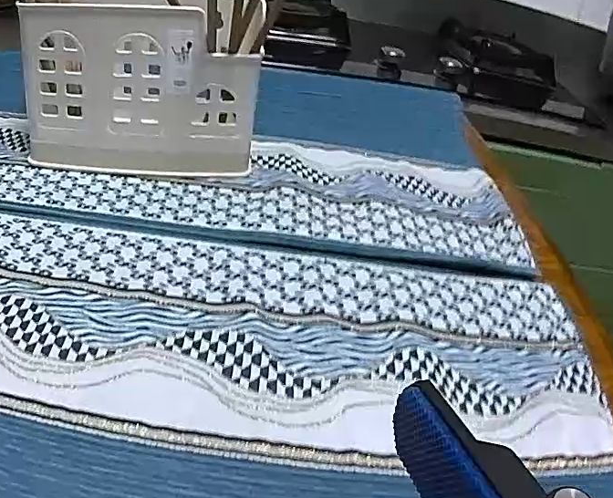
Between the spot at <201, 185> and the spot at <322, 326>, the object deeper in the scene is the spot at <201, 185>.
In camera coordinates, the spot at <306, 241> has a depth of 40 cm.
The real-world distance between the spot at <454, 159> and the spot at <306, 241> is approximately 25 cm.
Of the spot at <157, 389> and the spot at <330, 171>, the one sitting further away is the spot at <330, 171>.
